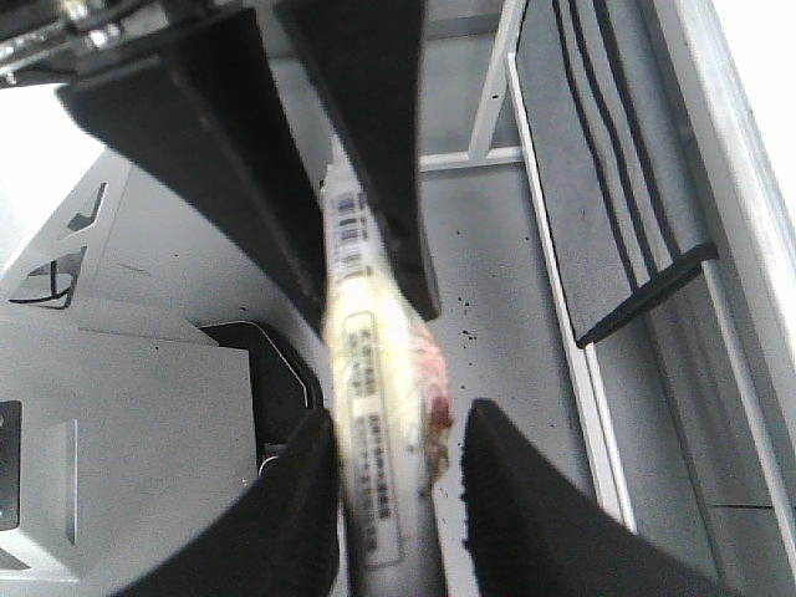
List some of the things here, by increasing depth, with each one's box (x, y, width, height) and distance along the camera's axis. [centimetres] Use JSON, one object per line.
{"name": "black rubber strip", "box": [576, 243, 143, 105], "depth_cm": 44.2}
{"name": "black rubber strip", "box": [552, 1, 87, 291], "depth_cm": 52.9}
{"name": "metal rail", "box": [505, 51, 131, 481], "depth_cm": 64.8}

